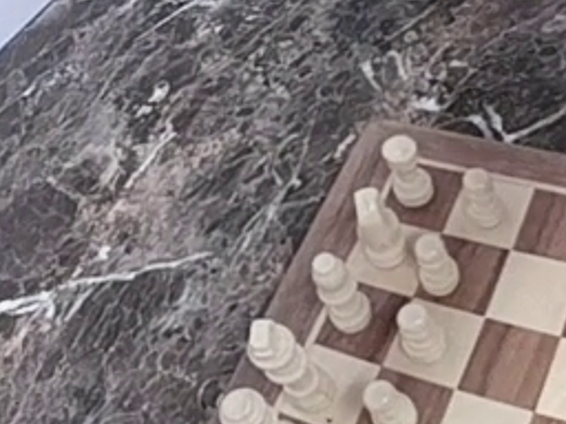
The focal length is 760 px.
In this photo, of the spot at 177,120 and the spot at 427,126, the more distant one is the spot at 177,120.
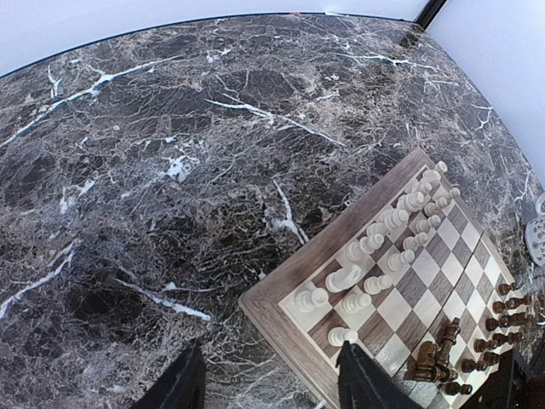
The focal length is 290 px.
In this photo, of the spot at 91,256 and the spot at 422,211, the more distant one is the spot at 422,211.
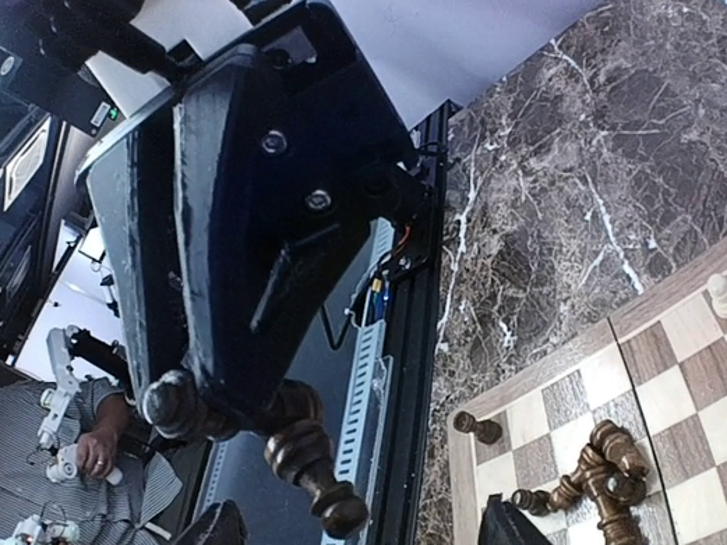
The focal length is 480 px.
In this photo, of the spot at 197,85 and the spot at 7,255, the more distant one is the spot at 7,255.
